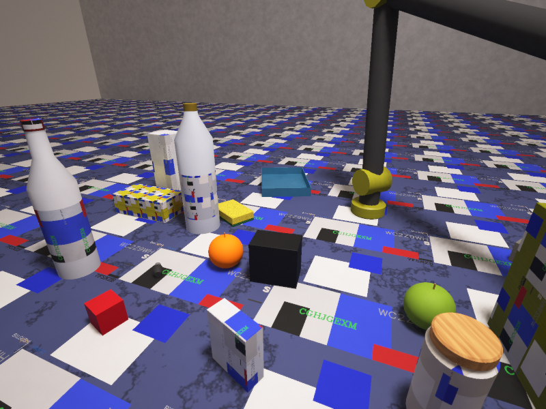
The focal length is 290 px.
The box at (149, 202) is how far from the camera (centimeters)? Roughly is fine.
~78 centimeters
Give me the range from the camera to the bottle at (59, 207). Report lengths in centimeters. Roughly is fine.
~52 centimeters
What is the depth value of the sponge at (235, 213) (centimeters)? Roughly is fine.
~78 centimeters
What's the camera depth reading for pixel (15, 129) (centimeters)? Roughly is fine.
~214 centimeters
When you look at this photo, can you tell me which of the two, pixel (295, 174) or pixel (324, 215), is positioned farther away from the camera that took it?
Pixel (295, 174)
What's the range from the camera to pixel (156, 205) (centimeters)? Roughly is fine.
~77 centimeters
